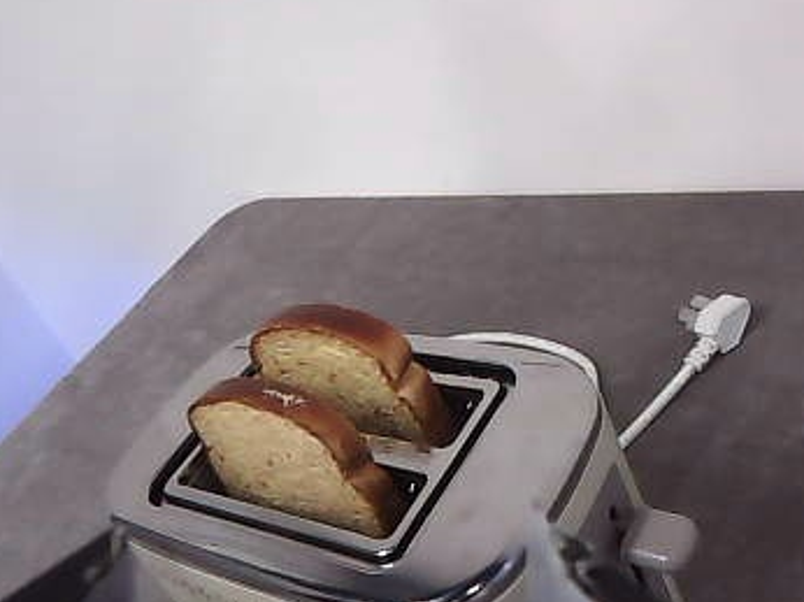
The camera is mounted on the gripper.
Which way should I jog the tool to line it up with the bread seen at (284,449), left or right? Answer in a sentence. To bring the tool in line with the bread seen at (284,449), nudge it left.
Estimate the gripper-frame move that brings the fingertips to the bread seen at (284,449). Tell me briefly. You'd move 0.022 m left, 0.134 m down and 0.298 m forward.
